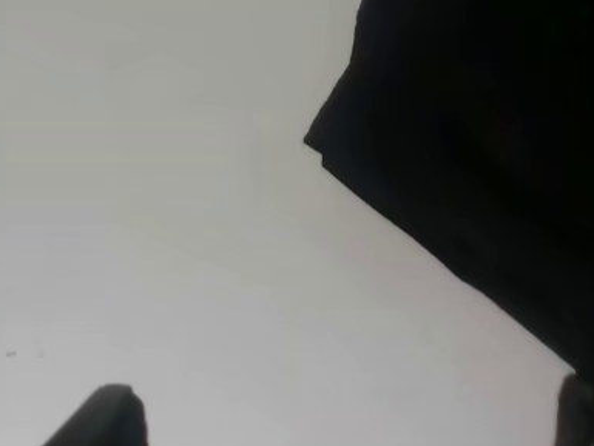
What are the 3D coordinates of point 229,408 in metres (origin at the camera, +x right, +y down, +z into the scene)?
(-0.019, 0.051, 0.264)

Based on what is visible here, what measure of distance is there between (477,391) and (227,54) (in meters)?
0.114

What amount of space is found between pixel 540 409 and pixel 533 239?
4.4 cm

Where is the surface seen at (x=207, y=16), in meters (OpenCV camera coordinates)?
(-0.025, -0.059, 0.263)

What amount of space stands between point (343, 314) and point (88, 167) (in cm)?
8.5

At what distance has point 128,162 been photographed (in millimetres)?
270

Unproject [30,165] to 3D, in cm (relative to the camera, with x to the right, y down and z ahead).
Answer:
(-7.8, -1.7, 27.6)

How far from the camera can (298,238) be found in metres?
0.259

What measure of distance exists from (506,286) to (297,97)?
7.6 centimetres

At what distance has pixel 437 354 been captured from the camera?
0.825 ft

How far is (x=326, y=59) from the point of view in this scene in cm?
25.6

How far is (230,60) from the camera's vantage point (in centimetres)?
26.2

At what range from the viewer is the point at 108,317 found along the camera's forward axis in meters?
0.272

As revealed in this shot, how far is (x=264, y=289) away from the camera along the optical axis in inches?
10.29

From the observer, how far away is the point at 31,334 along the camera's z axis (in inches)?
10.91

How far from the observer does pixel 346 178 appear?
25.4cm

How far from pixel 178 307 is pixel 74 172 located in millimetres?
50

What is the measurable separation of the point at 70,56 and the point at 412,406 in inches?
5.47
